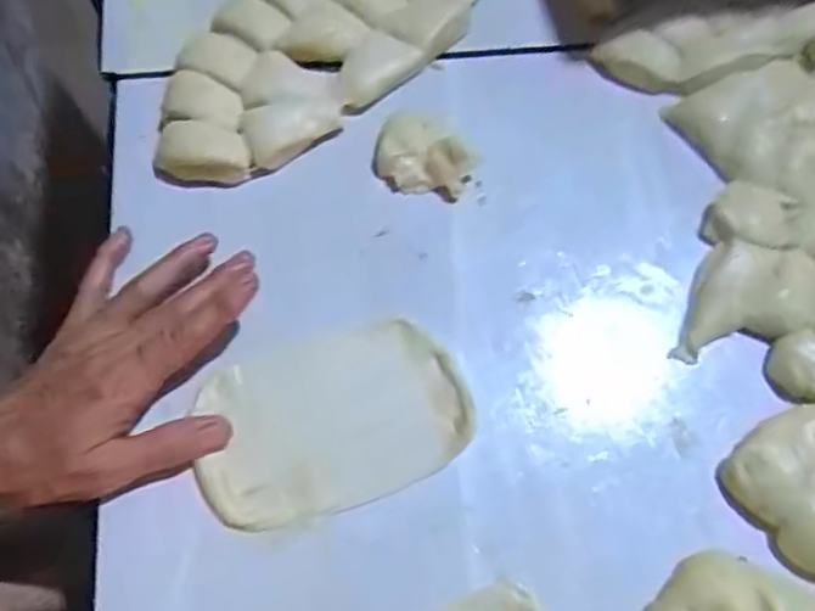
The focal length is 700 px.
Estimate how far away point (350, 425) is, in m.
0.365
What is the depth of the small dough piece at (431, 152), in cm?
41.5
